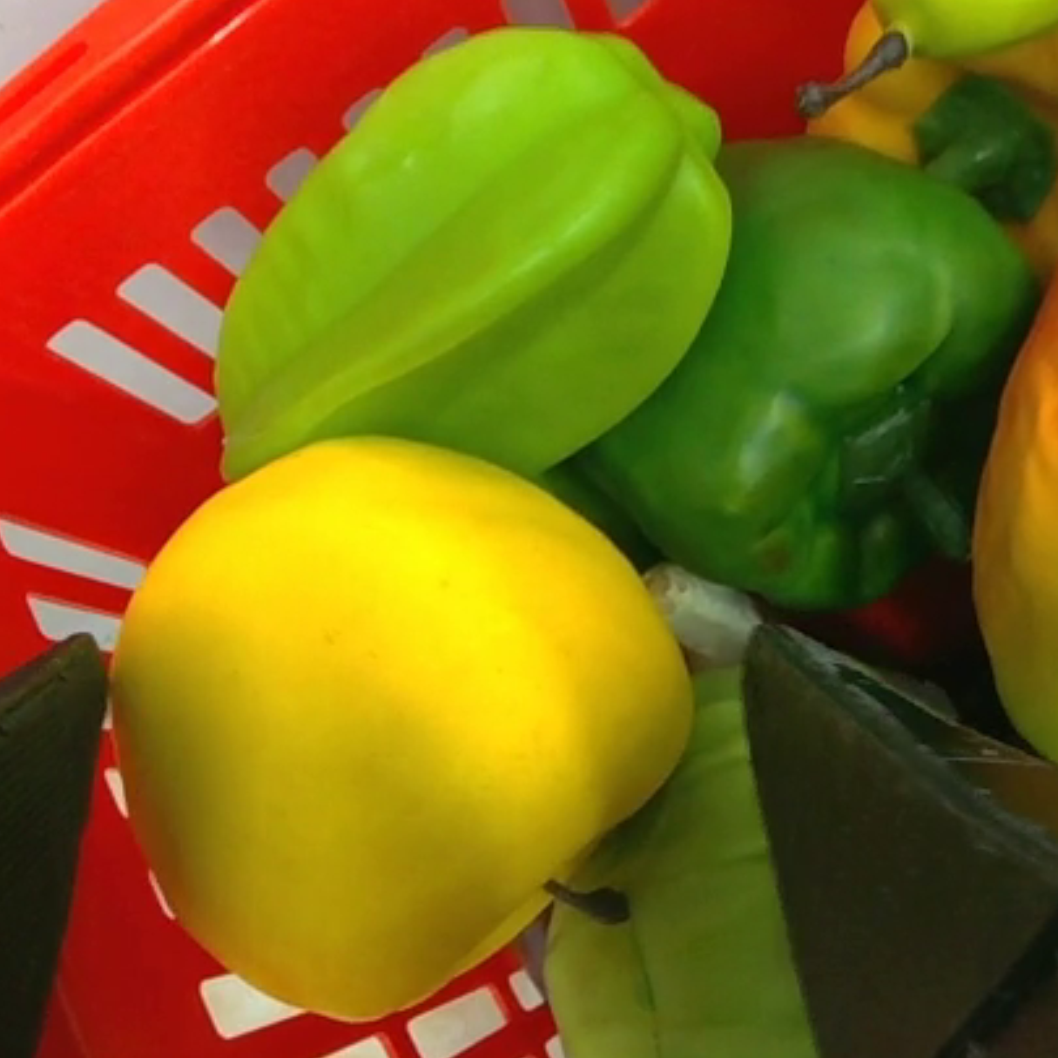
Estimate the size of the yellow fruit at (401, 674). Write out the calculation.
Real size: about 7.1 cm
Edges: (175, 911), (562, 507)
Size in pixels = sqrt((562 - 175)^2 + (911 - 507)^2) = 559 px
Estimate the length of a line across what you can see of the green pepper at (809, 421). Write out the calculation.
Real size: about 6.6 cm
Edges: (734, 584), (925, 174)
Size in pixels = sqrt((925 - 734)^2 + (584 - 174)^2) = 452 px
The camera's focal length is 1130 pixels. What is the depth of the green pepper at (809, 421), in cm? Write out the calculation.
Depth = focal length * real size / size in pixels = 1130 * 6.6 / 452 = 16.5 cm
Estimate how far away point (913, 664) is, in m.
0.211
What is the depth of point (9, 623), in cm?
16.8
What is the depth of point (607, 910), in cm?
15.3
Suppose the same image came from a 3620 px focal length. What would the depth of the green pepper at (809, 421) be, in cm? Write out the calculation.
Depth = focal length * real size / size in pixels = 3620 * 6.6 / 452 = 52.9 cm
